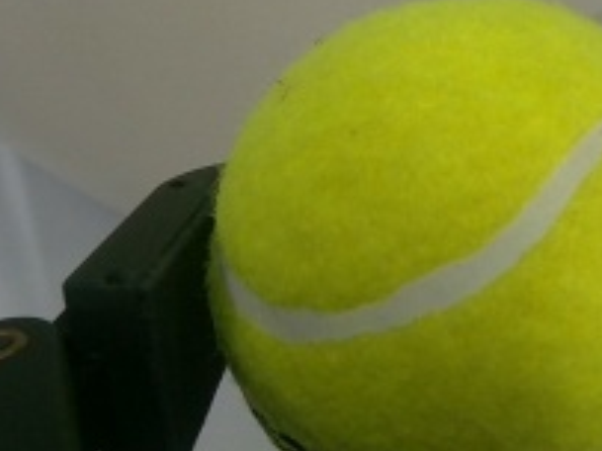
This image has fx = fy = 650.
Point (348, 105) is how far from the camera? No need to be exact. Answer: Its depth is about 69 mm.
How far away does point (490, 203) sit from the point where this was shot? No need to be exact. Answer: Roughly 60 mm.
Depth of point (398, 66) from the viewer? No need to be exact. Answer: Somewhere near 68 mm.
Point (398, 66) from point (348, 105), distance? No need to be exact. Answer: ~7 mm
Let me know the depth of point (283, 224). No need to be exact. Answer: Depth: 70 mm.
